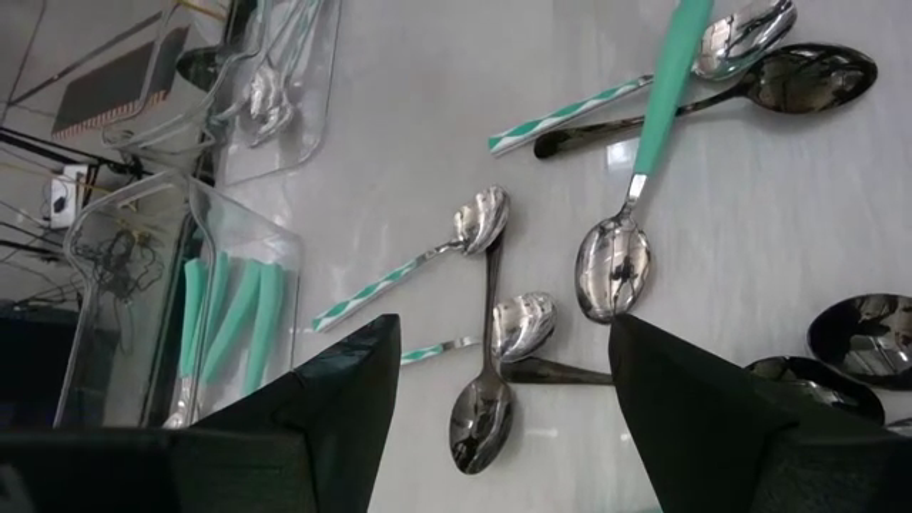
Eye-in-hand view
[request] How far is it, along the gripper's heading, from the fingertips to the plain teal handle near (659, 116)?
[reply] Around 17.0 cm
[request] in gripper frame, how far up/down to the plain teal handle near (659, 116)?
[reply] 4.4 cm up
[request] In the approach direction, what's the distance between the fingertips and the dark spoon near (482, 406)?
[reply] Around 11.6 cm
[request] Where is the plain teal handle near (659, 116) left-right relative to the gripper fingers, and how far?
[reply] 10.0 cm right
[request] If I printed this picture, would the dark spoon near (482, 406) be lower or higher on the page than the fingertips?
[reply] Lower
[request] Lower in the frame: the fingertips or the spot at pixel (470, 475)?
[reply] The spot at pixel (470, 475)
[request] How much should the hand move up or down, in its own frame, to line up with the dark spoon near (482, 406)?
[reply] 10.8 cm down
